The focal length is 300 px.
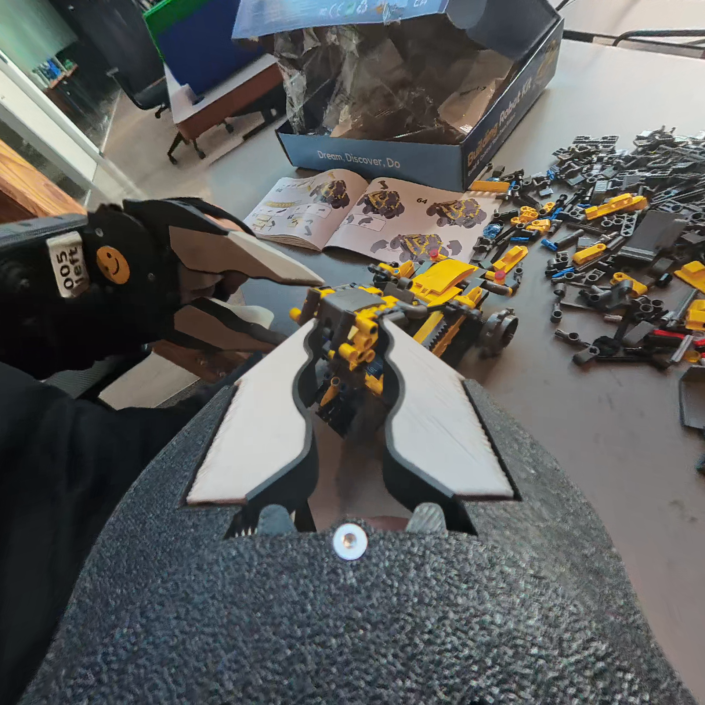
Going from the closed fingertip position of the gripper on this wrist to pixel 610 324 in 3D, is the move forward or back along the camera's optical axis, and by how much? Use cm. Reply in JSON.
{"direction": "forward", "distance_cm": 7.3}

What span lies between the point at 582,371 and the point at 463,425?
19.5cm

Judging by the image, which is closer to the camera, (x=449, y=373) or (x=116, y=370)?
(x=449, y=373)

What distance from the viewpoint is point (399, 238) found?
0.340 m

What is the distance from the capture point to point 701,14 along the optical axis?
1.173 feet

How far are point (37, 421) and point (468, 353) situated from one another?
15.09 inches

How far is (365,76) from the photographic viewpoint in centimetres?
38.2

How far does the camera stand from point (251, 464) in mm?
69

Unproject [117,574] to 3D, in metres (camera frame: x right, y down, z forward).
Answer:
(-0.040, 0.038, 0.051)

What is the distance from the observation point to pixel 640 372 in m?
0.204

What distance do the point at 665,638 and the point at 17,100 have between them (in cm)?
561.2

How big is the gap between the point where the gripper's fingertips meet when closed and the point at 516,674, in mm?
129

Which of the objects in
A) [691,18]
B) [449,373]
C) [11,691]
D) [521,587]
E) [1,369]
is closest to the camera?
[521,587]

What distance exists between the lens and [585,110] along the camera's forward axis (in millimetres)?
346

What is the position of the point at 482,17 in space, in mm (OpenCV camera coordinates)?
(112, -289, 255)

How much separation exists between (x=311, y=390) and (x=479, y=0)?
34.4 cm

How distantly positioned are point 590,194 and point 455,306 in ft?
0.677

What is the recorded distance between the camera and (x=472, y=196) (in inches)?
13.32

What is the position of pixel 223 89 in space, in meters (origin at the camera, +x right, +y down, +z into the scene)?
(-0.267, -0.546, 0.614)

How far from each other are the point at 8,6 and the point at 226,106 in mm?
7120

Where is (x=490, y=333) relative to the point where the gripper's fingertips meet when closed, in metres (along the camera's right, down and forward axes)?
(0.103, 0.000, 0.067)

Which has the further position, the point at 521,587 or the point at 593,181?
the point at 593,181

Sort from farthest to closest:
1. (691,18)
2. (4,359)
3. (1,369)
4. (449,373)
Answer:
(691,18), (4,359), (1,369), (449,373)

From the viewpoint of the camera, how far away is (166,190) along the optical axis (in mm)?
2660

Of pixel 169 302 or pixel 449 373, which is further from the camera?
pixel 169 302

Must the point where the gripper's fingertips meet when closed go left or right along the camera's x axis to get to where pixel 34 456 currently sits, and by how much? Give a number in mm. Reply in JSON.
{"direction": "left", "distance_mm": 260}

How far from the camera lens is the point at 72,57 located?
4864mm
